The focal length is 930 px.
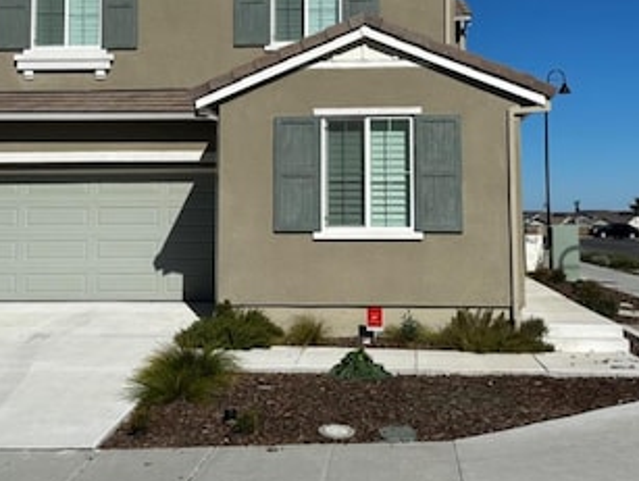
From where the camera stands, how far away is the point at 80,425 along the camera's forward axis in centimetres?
870

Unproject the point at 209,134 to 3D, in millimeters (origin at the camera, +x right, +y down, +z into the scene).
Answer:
(-1743, -1679, 14523)

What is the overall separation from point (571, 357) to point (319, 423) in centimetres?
410

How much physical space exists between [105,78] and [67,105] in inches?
43.2

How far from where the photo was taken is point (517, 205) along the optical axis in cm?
1213

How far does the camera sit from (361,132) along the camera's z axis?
1228cm

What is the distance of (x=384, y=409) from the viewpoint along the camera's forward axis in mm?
8879

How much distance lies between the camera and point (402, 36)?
470 inches

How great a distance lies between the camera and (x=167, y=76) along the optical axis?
1523cm

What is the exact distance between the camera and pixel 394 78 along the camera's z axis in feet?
39.8

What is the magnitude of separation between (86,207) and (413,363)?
661 cm

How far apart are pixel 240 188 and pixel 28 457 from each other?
530cm

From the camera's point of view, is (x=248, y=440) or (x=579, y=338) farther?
(x=579, y=338)

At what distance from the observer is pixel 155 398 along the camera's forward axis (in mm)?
9165

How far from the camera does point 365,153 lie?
40.2ft

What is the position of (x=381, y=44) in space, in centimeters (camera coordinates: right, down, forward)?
(83, -258, 1204)

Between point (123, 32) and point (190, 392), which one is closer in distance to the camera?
point (190, 392)

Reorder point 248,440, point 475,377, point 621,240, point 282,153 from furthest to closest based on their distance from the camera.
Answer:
point 621,240, point 282,153, point 475,377, point 248,440

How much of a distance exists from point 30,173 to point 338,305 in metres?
5.86

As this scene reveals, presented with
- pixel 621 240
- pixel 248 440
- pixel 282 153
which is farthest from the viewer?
pixel 621 240

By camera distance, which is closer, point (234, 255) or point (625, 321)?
point (234, 255)

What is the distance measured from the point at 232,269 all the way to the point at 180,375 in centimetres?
311

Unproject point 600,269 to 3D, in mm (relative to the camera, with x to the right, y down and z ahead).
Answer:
(8886, 890, 29583)
